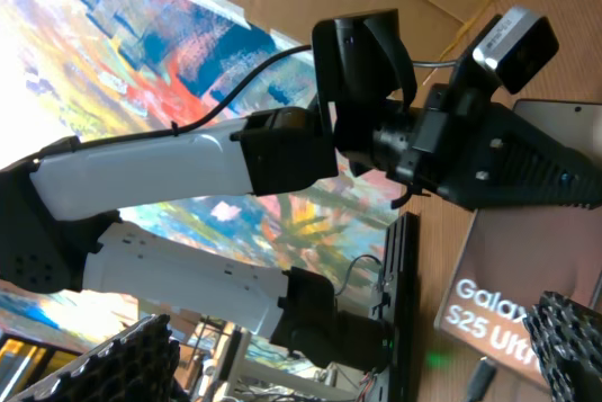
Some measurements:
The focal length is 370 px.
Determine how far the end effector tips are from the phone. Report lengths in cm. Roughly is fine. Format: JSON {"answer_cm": 15}
